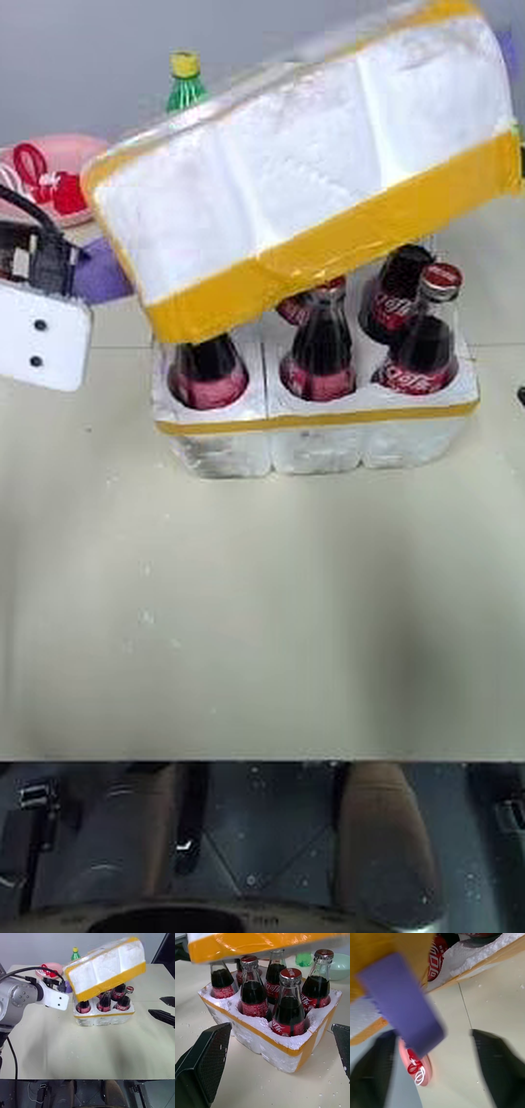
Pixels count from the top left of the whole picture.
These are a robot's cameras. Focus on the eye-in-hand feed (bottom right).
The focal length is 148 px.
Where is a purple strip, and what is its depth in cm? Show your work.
Pixel: (400, 1003)
Edge pixels: (377, 962), (430, 1049)
Size in the image = √((430 - 377)² + (1049 - 962)²) = 102 px
Real size ≈ 5.2 cm
Distance = focal length · real size / size in the image = 148 · 5.2 / 102 = 7.5 cm
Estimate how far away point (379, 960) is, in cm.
6.5
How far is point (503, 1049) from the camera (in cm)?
7.4
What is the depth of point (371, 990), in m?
0.07
